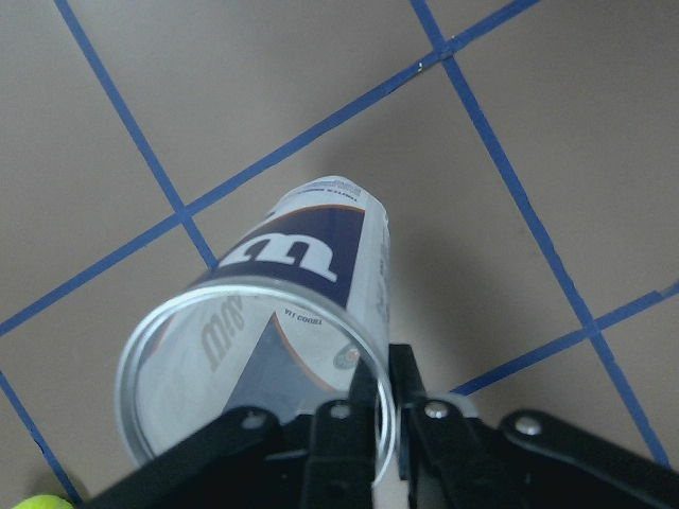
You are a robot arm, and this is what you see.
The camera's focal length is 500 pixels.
Depth comparison between pixel (3,95) and pixel (153,328): which is farther? Answer: pixel (3,95)
Does the camera see the tennis ball bucket near (302,256) from a shorter distance than pixel (32,483)? Answer: yep
Tell me the distance from the viewpoint to pixel (284,206). Answer: 24.6 cm
What is the distance between the camera and pixel (104,212)? Answer: 42.1 cm
is pixel (525,120) behind pixel (654,487) depth-wise Answer: yep
